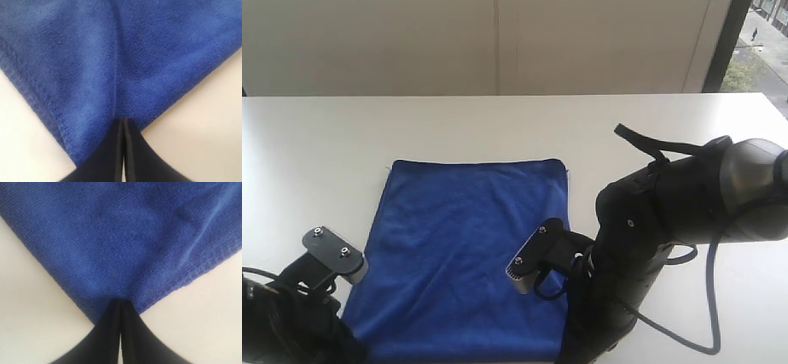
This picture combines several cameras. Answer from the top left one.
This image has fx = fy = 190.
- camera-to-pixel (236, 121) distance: 13.5cm.
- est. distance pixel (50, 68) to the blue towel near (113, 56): 4.2cm.
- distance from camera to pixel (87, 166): 6.8cm.
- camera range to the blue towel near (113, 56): 12.5cm.
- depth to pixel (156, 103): 12.3cm.
